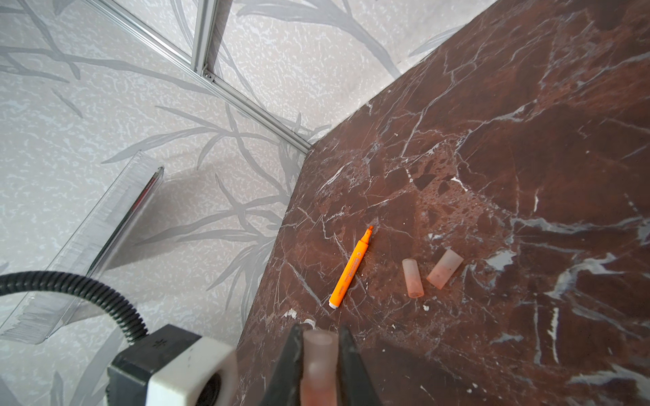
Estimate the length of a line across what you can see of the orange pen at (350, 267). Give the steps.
True size: about 12.3 cm
Edge pixels: (331, 307), (371, 226)
Size in pixels = sqrt((371 - 331)^2 + (307 - 226)^2) = 90 px
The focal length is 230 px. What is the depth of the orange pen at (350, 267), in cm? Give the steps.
Distance = focal length * true size / size in pixels = 230 * 12.3 / 90 = 31.4 cm
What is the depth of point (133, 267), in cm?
54.0
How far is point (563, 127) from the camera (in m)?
0.199
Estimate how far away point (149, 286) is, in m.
0.550
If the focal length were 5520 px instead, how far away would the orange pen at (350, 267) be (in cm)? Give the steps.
Distance = focal length * true size / size in pixels = 5520 * 12.3 / 90 = 754.4 cm
